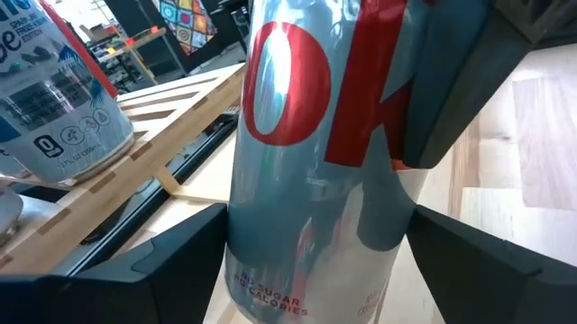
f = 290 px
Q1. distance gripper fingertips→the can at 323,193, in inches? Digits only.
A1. 1.3

